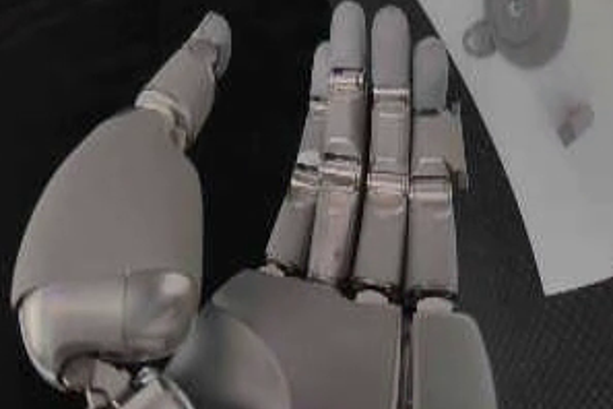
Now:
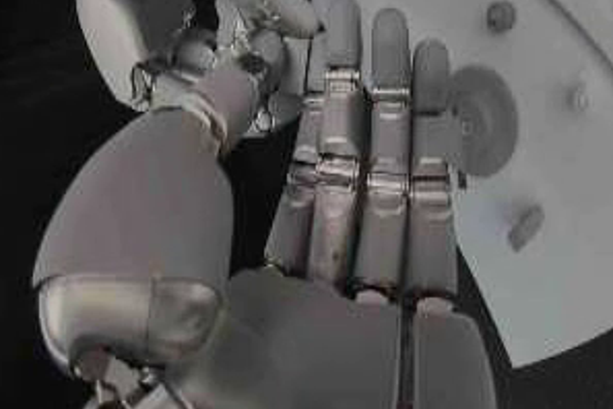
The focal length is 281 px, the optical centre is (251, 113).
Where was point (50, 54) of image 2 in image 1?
out of view
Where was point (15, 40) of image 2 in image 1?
out of view
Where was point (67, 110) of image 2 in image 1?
[93, 23]
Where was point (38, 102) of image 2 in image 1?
[64, 19]
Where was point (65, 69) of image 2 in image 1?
out of view
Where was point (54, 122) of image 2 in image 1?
[81, 36]
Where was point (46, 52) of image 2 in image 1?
out of view
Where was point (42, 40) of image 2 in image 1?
out of view
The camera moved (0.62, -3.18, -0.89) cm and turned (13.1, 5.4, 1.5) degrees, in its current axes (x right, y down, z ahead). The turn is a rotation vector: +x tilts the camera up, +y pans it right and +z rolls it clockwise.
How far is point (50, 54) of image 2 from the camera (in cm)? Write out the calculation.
Same point in image 1: out of view, so can't triangulate
Estimated depth ≈ 111.8 cm
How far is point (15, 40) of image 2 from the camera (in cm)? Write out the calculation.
Same point in image 1: out of view, so can't triangulate
Estimated depth ≈ 115.9 cm
